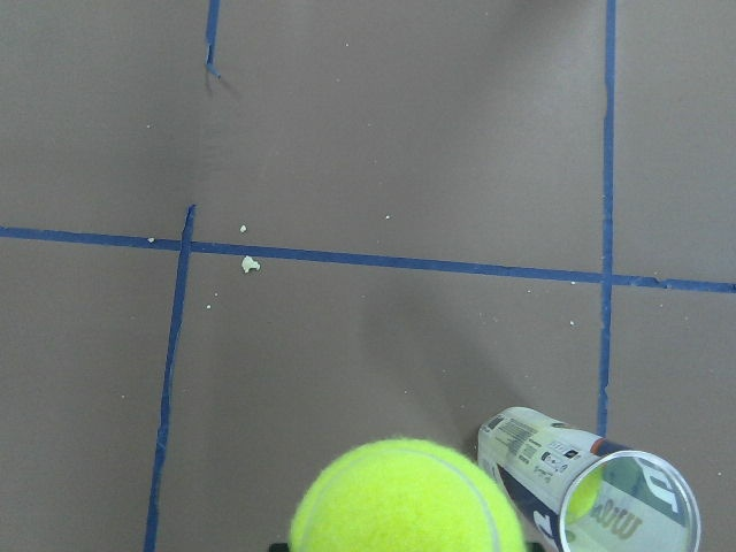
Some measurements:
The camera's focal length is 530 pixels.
Operator: How far back from the lens is the spot at pixel [404, 205]? (Unit: cm) Tell me briefly.
Robot: Approximately 48.6 centimeters.
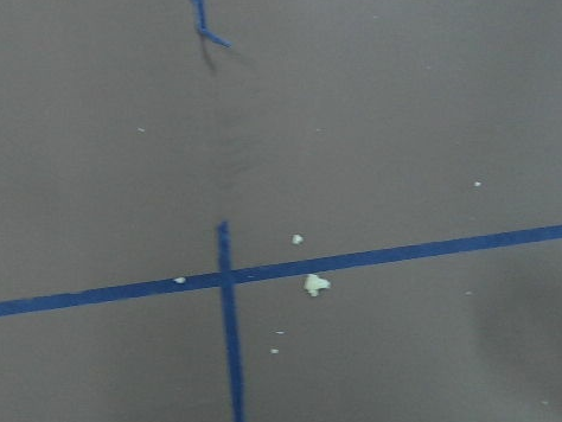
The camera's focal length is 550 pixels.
Operator: How far back from the lens is the spot at pixel [436, 421]? (Unit: cm) Tell me briefly.
Robot: Approximately 37.9 centimeters.
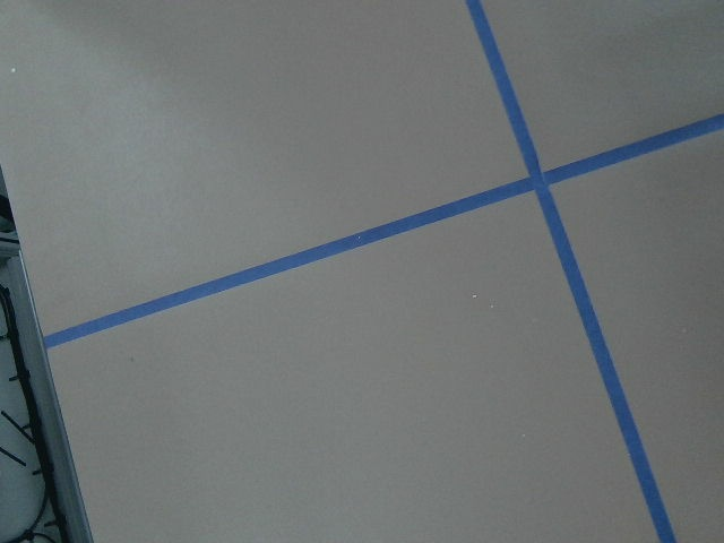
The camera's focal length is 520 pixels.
Operator: How far back from the lens is the spot at pixel [224, 526]? (Unit: cm) Tell me briefly.
Robot: Approximately 38.2 centimeters.
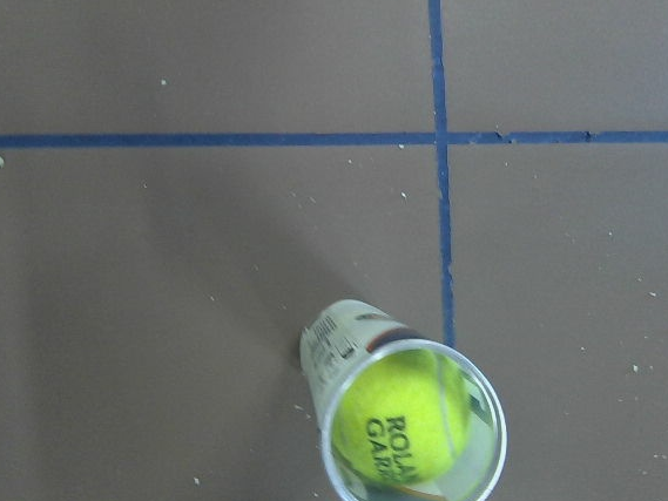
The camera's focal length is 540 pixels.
Operator: How far back from the lens is the spot at pixel [35, 72]? (Unit: cm) Tell me briefly.
Robot: Approximately 39.7 centimeters.
